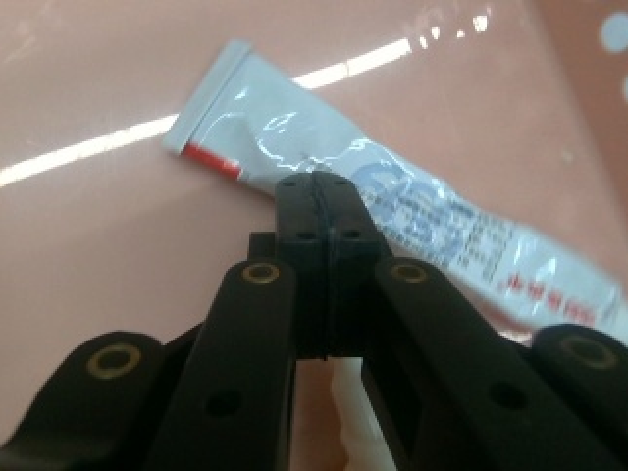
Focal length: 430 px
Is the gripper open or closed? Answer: closed
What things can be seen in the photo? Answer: black gripper, white tube, pale object under the gripper, shiny pinkish surface
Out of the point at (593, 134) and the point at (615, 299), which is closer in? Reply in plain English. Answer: Looks like the point at (615, 299).
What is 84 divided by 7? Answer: 12
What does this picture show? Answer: A black gripper is seen from above in front of a white squeezed tube with blue and red printing, lying on a shiny pinkish surface.
